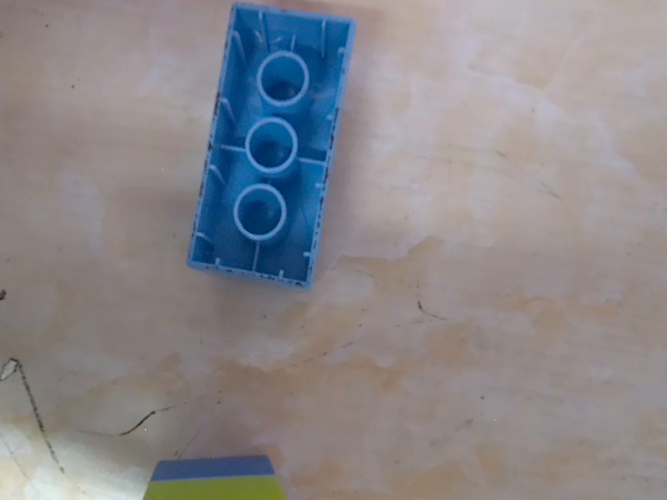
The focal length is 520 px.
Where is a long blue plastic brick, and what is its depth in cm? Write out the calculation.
Location: (280, 90)
Endpoints: (210, 133), (332, 154)
Span in pixels = √((332 - 210)² + (154 - 133)²) = 124 px
Actual span ≈ 3.1 cm
Distance from the camera = focal length · actual span / span in pixels = 520 · 3.1 / 124 = 13.0 cm
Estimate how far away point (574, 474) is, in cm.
14.2
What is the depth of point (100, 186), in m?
0.157
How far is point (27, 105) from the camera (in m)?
0.160
